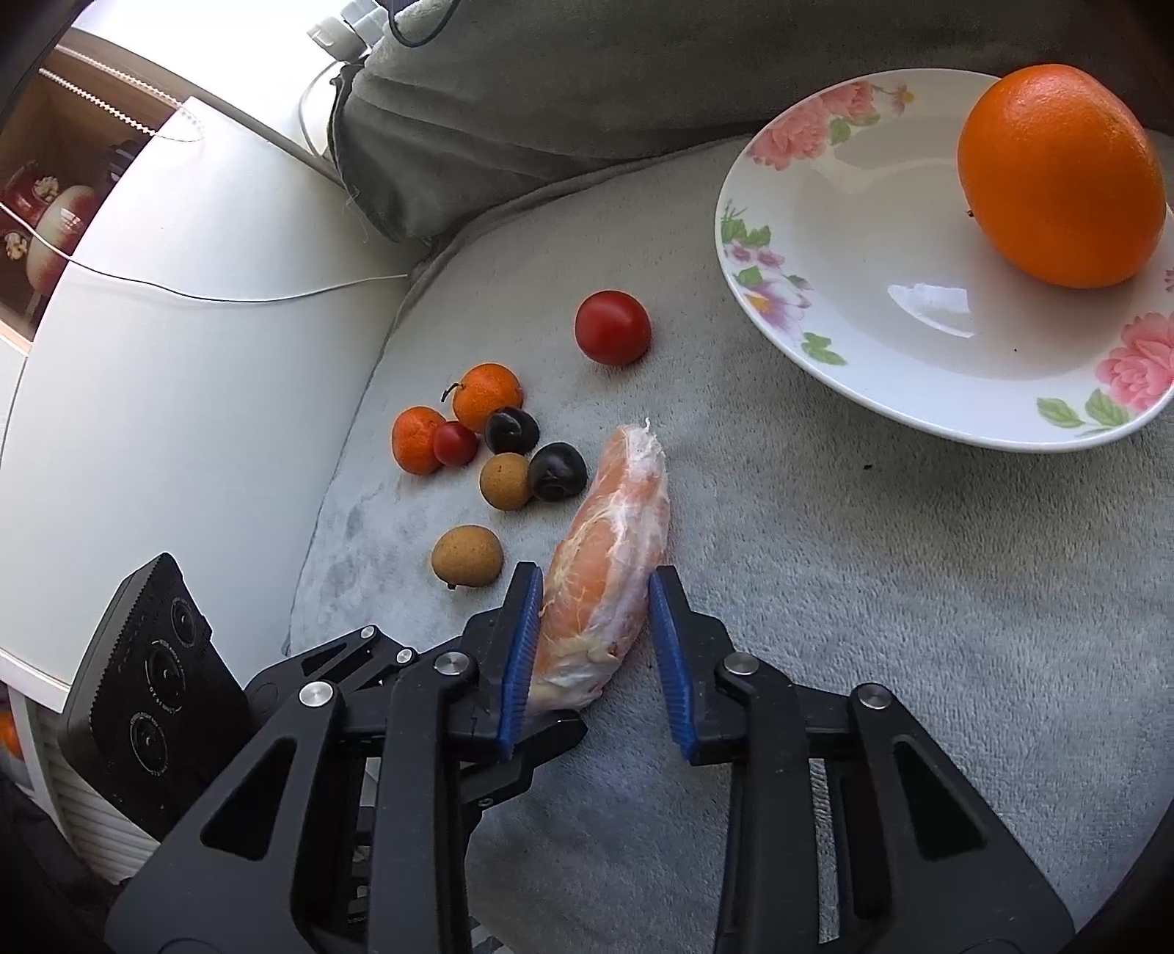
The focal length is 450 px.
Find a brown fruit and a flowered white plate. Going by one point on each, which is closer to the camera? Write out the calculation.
Brown fruit: pixel (503, 475), depth ≈ 18.2 cm
Flowered white plate: pixel (853, 253), depth ≈ 12.4 cm
Depths: 12.4 < 18.2
Closer to the camera: flowered white plate
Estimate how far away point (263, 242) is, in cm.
32.0
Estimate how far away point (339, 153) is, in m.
0.284
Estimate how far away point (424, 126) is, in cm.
26.0
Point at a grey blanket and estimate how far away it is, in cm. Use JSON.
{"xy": [853, 548], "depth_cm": 10.4}
